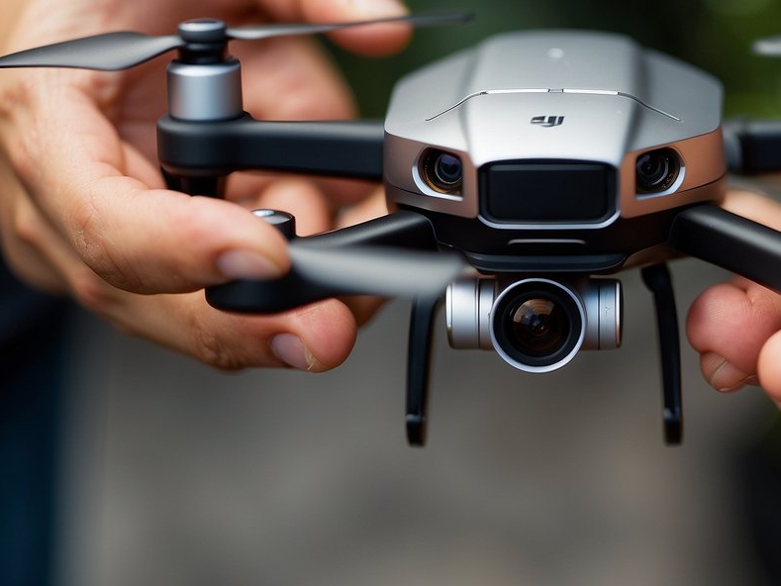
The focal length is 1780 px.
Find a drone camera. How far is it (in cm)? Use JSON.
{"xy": [535, 319], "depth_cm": 46.3}
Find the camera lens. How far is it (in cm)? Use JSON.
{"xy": [537, 325], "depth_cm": 46.3}
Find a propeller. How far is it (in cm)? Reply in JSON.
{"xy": [187, 40], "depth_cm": 48.7}
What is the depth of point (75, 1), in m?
0.562
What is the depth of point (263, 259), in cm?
42.2
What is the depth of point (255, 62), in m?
0.646
